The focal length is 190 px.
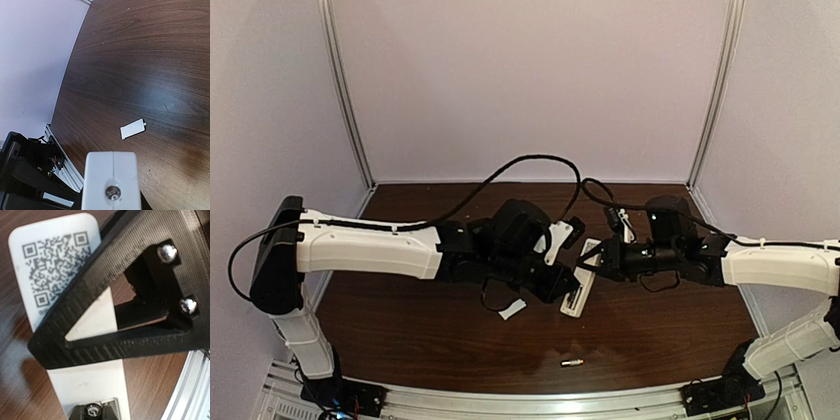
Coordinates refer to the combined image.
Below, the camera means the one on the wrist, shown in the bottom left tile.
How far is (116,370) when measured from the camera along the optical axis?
0.090 metres

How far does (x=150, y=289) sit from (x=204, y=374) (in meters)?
0.321

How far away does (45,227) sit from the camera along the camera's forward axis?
0.064m

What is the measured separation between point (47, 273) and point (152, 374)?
10.44 inches

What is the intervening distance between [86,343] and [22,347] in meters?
0.185

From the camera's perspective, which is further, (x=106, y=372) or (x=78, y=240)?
(x=106, y=372)

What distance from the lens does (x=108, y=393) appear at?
93mm

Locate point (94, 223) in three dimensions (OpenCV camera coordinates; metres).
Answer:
(-0.004, -0.035, 0.068)

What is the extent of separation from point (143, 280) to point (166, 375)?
9.91 inches

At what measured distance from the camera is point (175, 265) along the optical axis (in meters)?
0.062

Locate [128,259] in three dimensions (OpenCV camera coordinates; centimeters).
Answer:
(0.8, -1.8, 6.2)

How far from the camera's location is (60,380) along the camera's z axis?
0.085 metres

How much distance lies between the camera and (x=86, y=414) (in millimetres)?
88

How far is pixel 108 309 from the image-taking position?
0.256 feet

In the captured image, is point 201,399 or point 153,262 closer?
point 153,262

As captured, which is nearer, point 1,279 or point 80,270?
point 80,270

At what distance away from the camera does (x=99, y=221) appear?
0.374 m

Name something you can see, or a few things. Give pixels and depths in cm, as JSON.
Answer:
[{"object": "QR-code label", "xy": [57, 267], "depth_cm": 6.9}, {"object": "gripped battery", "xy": [90, 412], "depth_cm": 8.9}]
